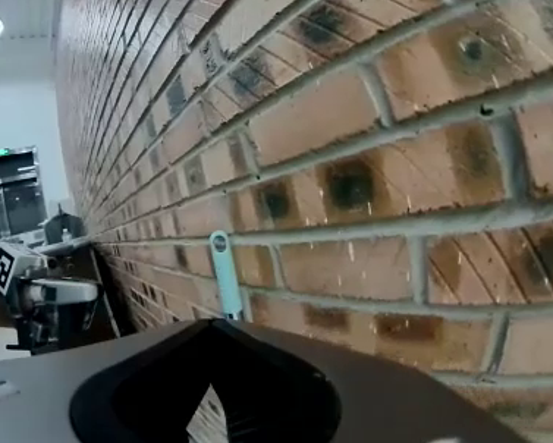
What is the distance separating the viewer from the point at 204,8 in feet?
0.60

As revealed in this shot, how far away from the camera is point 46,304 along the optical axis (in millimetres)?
187

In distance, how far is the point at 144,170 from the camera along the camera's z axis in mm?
378

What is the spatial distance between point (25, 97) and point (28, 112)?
36.4 cm

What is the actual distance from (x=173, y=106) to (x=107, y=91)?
404mm

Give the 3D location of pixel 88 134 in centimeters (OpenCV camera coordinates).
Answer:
(-80.2, -39.3, 70.1)

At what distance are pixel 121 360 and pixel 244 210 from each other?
188mm

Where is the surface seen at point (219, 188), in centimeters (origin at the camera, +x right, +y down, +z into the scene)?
(-6.6, -3.9, 25.1)

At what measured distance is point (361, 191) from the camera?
0.16 m

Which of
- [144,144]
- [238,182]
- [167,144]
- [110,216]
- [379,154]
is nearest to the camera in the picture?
[379,154]

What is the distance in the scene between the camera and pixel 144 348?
6.9cm

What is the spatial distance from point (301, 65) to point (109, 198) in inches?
30.70

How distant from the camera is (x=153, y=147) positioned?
1.087 feet

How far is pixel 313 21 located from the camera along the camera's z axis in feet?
0.45

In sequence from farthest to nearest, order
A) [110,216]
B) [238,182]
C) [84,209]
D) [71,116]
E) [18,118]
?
[18,118], [84,209], [71,116], [110,216], [238,182]

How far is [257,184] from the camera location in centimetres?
21.5

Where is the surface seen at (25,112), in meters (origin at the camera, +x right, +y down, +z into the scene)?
(-4.653, -2.170, 2.213)

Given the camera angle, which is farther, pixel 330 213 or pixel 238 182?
pixel 238 182

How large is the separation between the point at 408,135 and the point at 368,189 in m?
0.04

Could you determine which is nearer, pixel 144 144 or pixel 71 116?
pixel 144 144

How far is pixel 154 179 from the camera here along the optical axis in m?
0.36

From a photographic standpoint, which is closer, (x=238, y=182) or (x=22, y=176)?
(x=238, y=182)

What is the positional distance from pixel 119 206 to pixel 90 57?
0.61 metres
